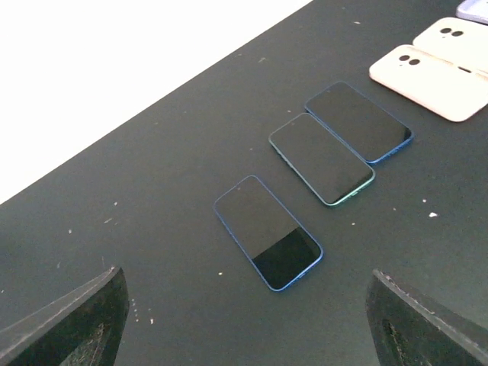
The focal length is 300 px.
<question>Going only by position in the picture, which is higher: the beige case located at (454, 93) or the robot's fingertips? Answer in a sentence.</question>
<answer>The beige case located at (454, 93) is higher in the picture.</answer>
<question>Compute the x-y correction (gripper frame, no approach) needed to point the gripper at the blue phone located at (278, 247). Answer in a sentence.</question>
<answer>To center the blue phone located at (278, 247) on the tool axis, the gripper moves 3.5 centimeters right and 14.2 centimeters down.</answer>
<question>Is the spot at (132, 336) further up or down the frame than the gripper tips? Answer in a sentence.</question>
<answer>The spot at (132, 336) is further down in the frame.</answer>
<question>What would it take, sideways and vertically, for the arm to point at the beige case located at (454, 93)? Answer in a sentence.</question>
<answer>The in-plane displacement between the gripper axis and the beige case located at (454, 93) amounts to 26.0 centimeters right and 1.4 centimeters up.</answer>
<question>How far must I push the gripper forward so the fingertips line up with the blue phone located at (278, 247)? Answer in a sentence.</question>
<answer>Moving straight along its axis, the tool tip reaches the level of the blue phone located at (278, 247) after 20.8 centimeters.</answer>
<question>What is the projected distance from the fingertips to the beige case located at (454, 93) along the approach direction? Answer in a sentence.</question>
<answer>Along the tool axis, the beige case located at (454, 93) sits beyond the tool tip by 32.0 centimeters.</answer>
